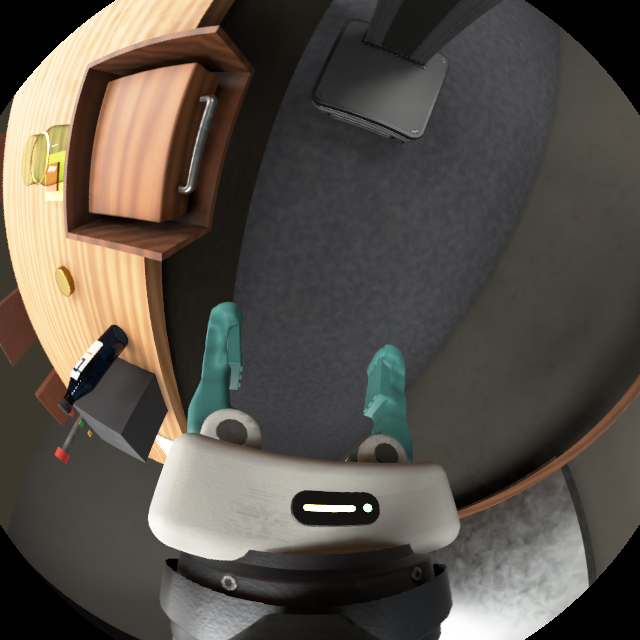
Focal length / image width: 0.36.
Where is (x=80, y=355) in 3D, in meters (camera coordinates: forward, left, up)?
(0.435, 0.765, -0.113)

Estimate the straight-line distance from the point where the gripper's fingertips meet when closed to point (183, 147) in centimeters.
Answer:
22.5

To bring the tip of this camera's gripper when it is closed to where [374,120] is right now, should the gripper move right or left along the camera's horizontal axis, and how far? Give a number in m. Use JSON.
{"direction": "right", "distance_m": 0.184}

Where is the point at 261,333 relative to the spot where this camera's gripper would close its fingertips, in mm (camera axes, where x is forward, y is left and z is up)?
(1228, 348, -71)

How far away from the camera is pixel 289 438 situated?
2.141 m

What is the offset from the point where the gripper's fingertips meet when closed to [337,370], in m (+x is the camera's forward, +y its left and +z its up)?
(1.396, -0.124, -0.330)

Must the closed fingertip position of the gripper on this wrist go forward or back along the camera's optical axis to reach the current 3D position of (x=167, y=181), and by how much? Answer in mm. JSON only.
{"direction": "forward", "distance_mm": 34}

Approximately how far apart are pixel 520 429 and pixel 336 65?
1558mm

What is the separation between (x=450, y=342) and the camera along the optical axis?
1315 millimetres

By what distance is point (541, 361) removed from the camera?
2.107ft

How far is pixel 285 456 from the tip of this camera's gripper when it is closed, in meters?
0.081

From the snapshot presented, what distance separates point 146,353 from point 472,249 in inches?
55.95

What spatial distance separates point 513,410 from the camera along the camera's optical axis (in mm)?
714

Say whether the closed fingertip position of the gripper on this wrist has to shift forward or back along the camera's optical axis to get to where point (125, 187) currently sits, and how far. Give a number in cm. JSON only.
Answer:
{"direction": "forward", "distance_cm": 2.5}

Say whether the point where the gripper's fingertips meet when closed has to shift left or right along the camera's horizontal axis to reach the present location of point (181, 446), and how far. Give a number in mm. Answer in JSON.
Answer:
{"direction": "left", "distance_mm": 23}

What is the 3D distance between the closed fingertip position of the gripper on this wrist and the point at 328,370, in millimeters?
1437

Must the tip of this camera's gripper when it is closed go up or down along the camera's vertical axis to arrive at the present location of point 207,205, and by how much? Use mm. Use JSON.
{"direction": "up", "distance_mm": 151}

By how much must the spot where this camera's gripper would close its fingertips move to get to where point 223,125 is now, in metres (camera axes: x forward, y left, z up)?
(0.054, 0.104, 0.231)

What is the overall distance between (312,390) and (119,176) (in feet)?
5.453

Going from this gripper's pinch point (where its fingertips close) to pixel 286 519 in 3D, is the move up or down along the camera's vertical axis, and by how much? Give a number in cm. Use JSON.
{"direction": "down", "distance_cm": 2.6}
